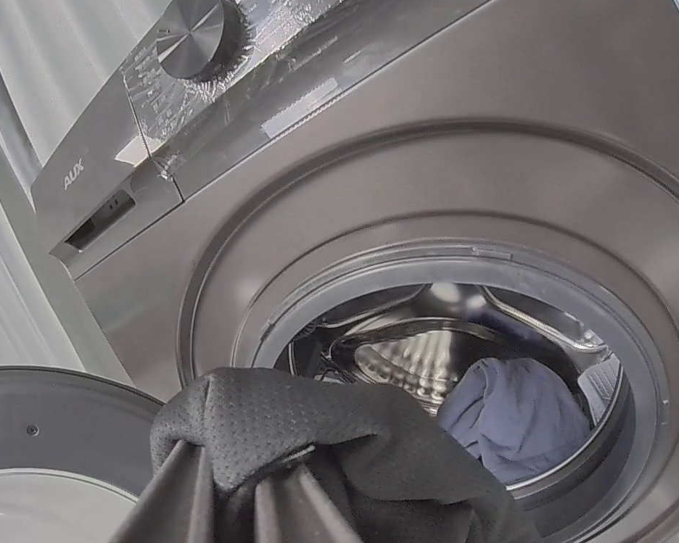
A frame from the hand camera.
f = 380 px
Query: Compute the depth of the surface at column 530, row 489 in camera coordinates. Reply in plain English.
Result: Close to 349 millimetres.
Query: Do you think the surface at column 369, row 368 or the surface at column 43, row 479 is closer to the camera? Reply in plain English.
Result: Pretty sure it's the surface at column 43, row 479.
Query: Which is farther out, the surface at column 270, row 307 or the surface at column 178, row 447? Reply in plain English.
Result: The surface at column 270, row 307, I'd say.
